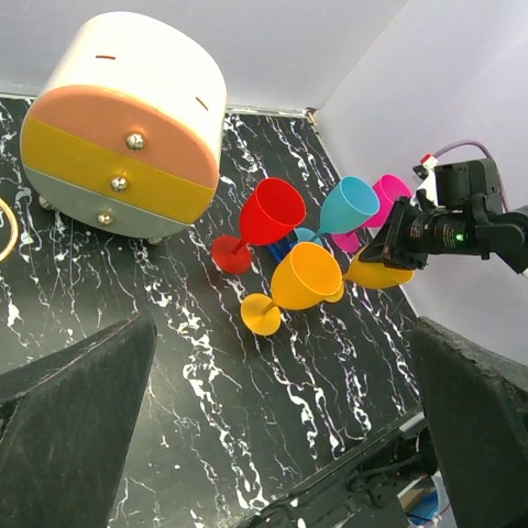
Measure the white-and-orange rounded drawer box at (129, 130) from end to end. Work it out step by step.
Real size ≈ 28.1 cm
Opposite edges: (90, 225), (173, 28)
Size in the image = sqrt((173 - 90)^2 + (225 - 28)^2) = 214 px
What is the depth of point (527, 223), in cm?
47.5
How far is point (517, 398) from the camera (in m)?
0.080
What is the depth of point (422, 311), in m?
0.947
